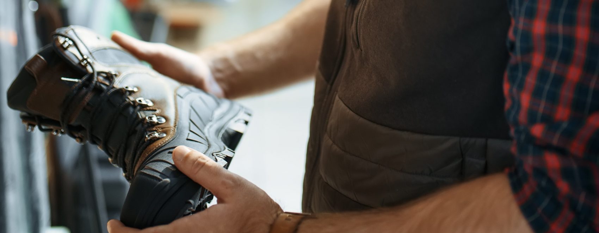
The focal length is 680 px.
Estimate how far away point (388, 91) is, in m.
0.64
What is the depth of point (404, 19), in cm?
61.4
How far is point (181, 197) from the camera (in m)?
0.62
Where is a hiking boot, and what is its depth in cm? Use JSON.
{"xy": [128, 119], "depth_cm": 75.2}
